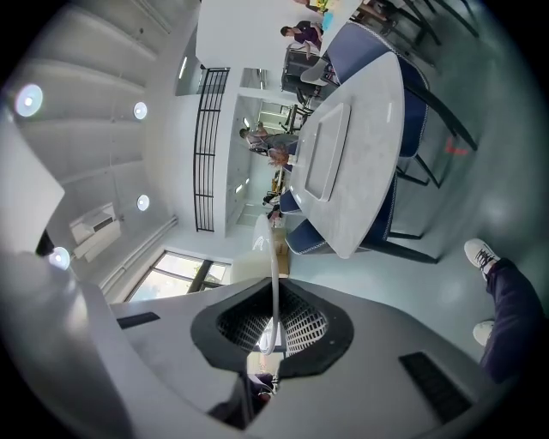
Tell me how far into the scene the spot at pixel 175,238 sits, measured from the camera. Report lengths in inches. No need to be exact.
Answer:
168 in
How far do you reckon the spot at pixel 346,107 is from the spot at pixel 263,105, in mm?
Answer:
6950 mm
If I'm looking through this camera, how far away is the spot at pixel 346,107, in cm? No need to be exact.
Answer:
35 cm
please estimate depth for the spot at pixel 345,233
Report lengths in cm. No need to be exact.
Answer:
36 cm
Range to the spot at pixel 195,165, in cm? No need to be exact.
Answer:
401 cm
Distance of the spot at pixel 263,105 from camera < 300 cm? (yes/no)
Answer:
no
